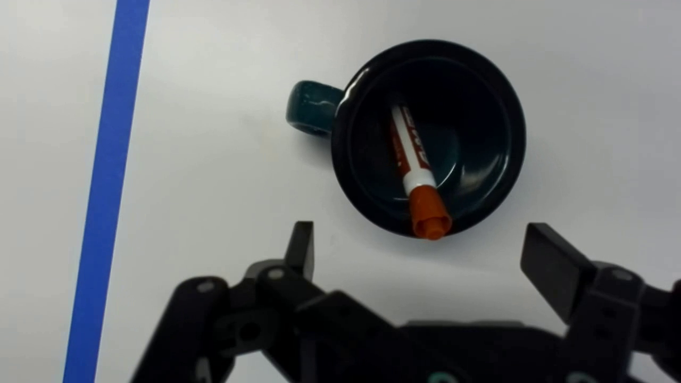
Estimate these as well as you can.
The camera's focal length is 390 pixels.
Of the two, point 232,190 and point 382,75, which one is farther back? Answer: point 232,190
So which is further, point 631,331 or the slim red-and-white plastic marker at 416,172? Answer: the slim red-and-white plastic marker at 416,172
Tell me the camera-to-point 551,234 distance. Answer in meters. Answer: 0.144m
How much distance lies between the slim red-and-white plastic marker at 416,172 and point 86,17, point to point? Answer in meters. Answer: 0.270m
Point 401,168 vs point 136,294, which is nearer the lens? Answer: point 401,168
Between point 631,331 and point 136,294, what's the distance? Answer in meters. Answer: 0.311m
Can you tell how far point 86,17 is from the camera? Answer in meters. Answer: 0.288m
